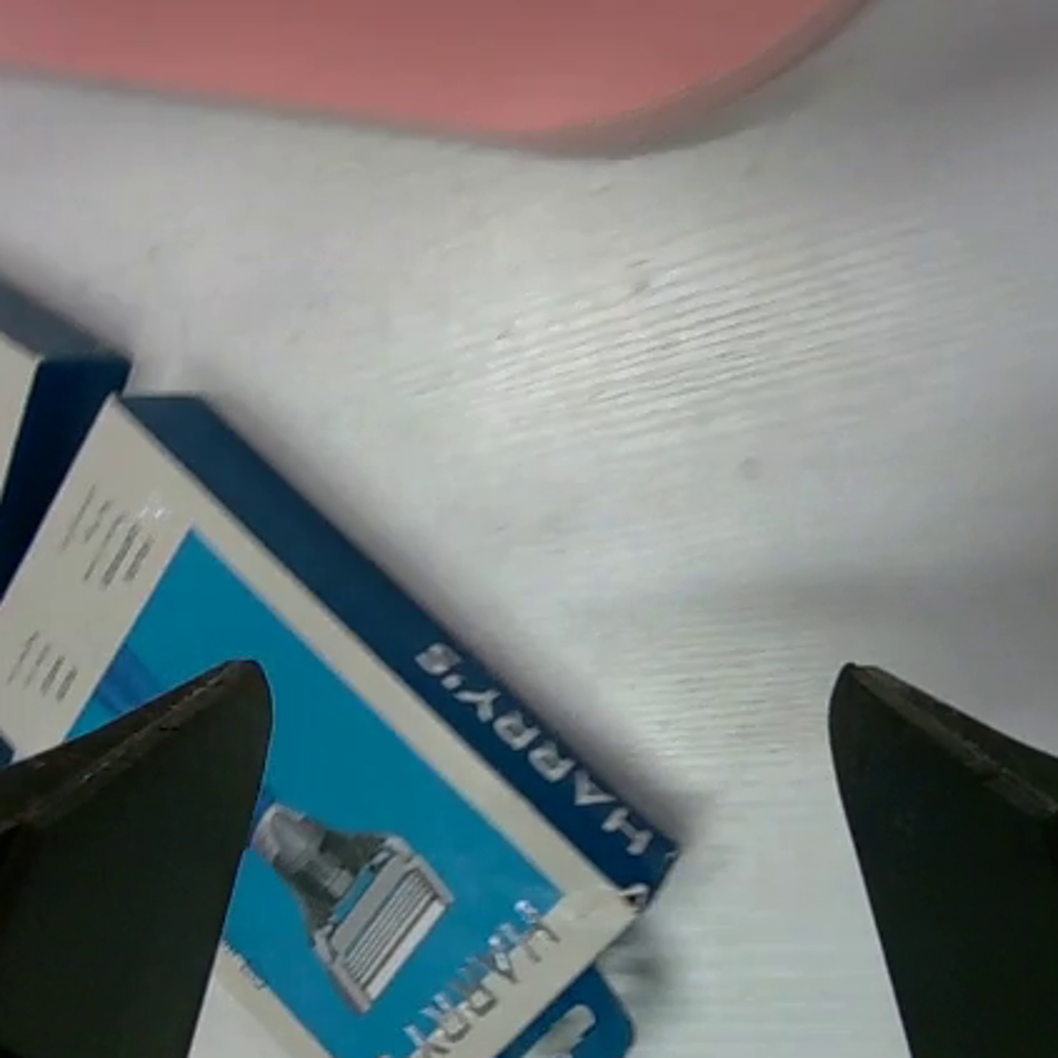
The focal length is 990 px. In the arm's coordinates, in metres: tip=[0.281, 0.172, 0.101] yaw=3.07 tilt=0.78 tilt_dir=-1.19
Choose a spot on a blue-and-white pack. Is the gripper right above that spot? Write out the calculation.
Blue-and-white pack: at (441, 874)
Where the gripper would land: (699, 557)
Offset right in the image ≈ -0.053 m
Offset up in the image ≈ -0.077 m
Image right, in the arm's axes = (cos(yaw), sin(yaw)) = (cos(3.07), sin(3.07)) = (-0.997, 0.072)
Image up, in the arm's axes = (-sin(yaw), cos(yaw)) = (-0.072, -0.997)
Move = offset right × image right + offset up × image up = -0.053 × (-0.997, 0.072) + (-0.077) × (-0.072, -0.997) = (0.058, 0.073) m
Goal = tip + move = (0.281, 0.172) + (0.058, 0.073) = (0.339, 0.245) m
Distance to move = √(0.058² + 0.073²) = 0.093 m
Lined up (within 0.02 m)? 0.093 ≥ 0.02, so no
